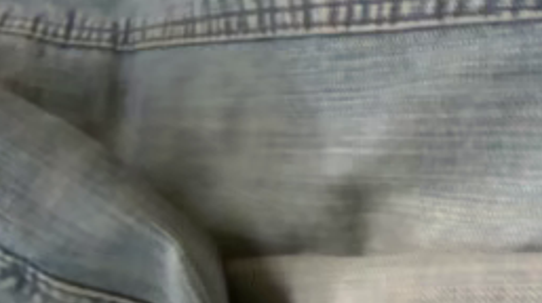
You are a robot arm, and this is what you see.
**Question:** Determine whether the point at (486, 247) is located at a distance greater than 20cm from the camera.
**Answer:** no

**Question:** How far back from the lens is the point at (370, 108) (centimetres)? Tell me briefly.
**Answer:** Somewhere near 14.6cm.

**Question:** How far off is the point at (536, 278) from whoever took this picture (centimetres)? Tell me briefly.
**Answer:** Looks like 11.8cm.

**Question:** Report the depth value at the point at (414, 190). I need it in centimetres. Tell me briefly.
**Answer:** Looks like 14.0cm.

